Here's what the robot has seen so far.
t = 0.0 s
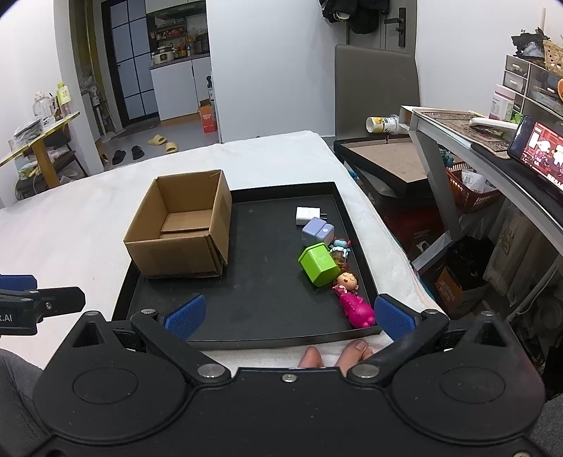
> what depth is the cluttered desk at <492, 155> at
About 26.9cm from the camera.
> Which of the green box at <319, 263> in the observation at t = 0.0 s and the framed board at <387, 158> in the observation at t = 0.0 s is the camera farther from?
Looks like the framed board.
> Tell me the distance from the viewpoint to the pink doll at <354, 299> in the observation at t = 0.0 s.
36.9cm.
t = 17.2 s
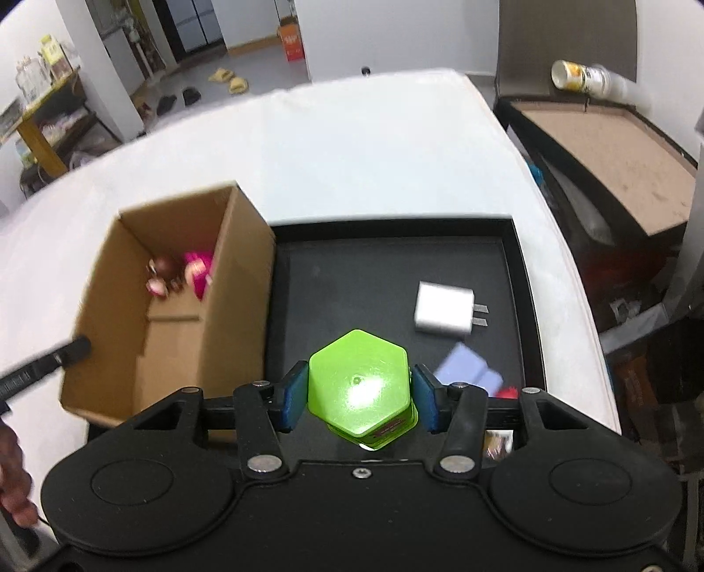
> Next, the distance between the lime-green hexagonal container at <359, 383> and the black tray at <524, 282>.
Around 20.1cm.
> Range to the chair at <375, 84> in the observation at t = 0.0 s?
Roughly 88.9cm from the viewpoint.
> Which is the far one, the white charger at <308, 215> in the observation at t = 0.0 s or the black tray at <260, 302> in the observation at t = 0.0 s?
The white charger is farther.
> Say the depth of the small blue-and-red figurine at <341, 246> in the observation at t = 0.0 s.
Looks like 45.3cm.
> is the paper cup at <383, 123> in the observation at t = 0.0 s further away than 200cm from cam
No.
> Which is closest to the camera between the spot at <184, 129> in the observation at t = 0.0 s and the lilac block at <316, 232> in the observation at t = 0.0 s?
The lilac block at <316, 232> in the observation at t = 0.0 s sits closer.
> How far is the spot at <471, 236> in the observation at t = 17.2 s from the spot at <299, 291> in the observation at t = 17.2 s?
That's roughly 17.8cm.
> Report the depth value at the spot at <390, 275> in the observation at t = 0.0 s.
Close to 41.5cm.
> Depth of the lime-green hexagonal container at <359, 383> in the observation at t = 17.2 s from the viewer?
About 12.7cm from the camera.
